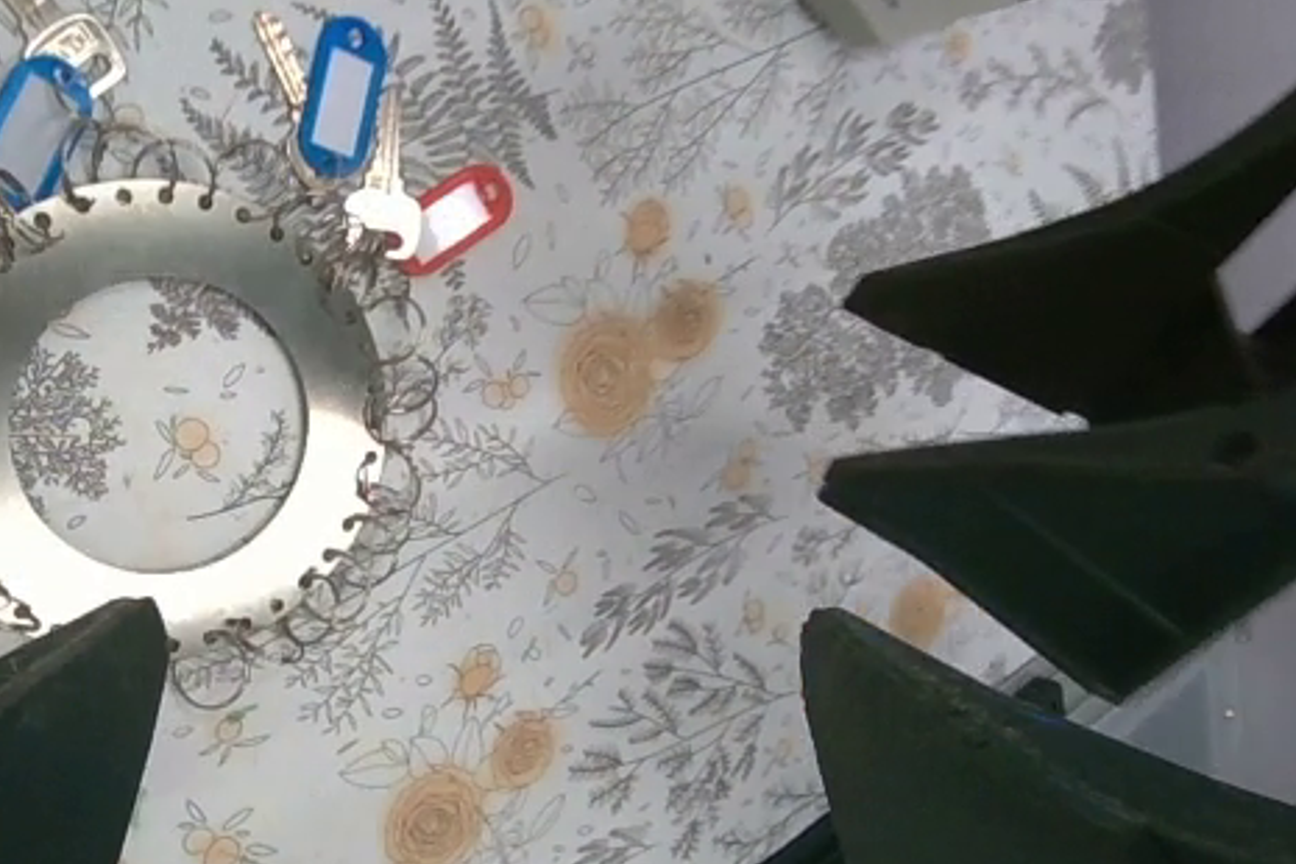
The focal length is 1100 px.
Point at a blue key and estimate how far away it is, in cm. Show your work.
Position in the image: (346, 82)
Opposite edges: (326, 177), (359, 19)
Apparent size = √((359 - 326)² + (177 - 19)²) = 161 px
Real size ≈ 4.9 cm
Distance = focal length × real size / apparent size = 1100 × 4.9 / 161 = 33.5 cm
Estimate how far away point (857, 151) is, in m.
0.45
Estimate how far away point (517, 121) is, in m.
0.37
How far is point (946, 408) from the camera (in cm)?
50.5
